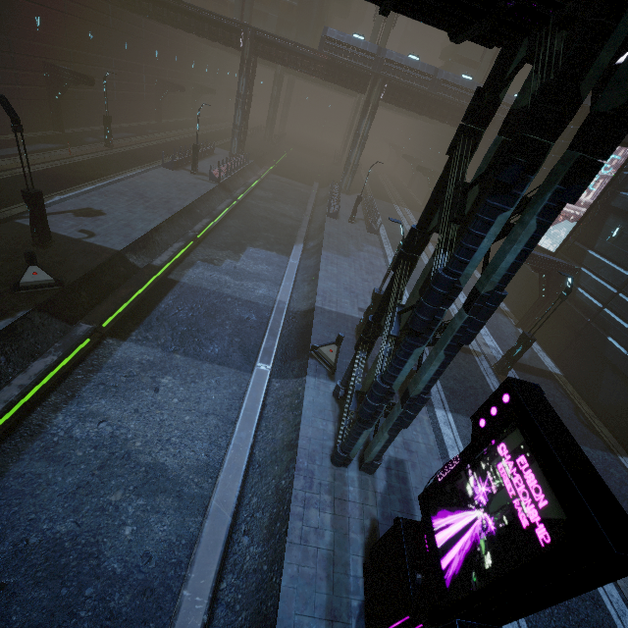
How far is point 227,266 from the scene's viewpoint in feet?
63.0

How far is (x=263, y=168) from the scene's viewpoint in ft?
129

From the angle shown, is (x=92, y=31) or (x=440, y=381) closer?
(x=440, y=381)

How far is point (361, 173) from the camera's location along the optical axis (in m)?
55.4

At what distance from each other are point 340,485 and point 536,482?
6.12 meters

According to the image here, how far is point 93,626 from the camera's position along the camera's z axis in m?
6.38

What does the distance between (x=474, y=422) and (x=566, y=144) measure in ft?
87.3

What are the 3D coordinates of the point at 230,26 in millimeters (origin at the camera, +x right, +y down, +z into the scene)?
(-8049, -27630, 30125)

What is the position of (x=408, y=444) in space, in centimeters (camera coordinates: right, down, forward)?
(329, 452, 1091)

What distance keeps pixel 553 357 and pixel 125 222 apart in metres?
26.3

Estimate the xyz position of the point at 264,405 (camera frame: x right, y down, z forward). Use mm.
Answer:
(-1859, 3442, 11781)

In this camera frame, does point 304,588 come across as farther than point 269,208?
No

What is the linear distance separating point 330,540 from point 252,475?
2.95 m

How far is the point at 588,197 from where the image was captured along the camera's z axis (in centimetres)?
1934

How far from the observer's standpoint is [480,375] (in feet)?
50.8

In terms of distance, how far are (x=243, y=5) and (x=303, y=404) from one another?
158 feet

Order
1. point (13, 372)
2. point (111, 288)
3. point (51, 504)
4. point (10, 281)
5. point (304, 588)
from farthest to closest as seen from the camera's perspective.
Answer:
1. point (111, 288)
2. point (10, 281)
3. point (13, 372)
4. point (51, 504)
5. point (304, 588)

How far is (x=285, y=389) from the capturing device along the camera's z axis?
40.6 feet

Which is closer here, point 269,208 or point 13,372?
point 13,372

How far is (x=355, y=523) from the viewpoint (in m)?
8.33

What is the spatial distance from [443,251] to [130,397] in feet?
34.7

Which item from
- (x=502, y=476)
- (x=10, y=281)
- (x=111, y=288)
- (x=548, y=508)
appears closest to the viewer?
(x=548, y=508)

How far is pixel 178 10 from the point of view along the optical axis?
29.9m
